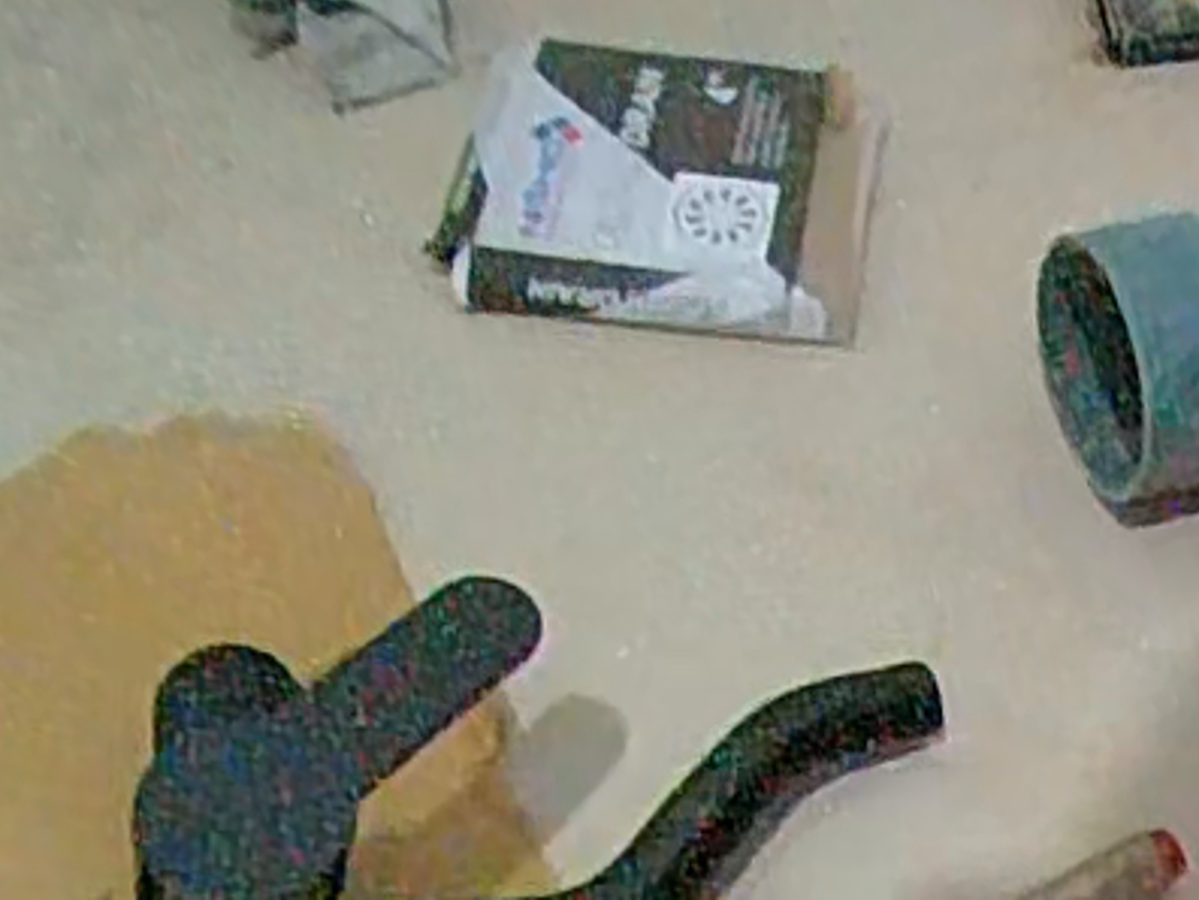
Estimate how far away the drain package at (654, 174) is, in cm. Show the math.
Edges: (451, 183), (870, 225)
Real size ~ 14.7 cm
Apparent size = sqrt((870 - 451)**2 + (225 - 183)**2) = 421 px
Focal length ~ 1730 px
Depth = focal length * real size / apparent size = 1730 * 14.7 / 421 = 60.4 cm
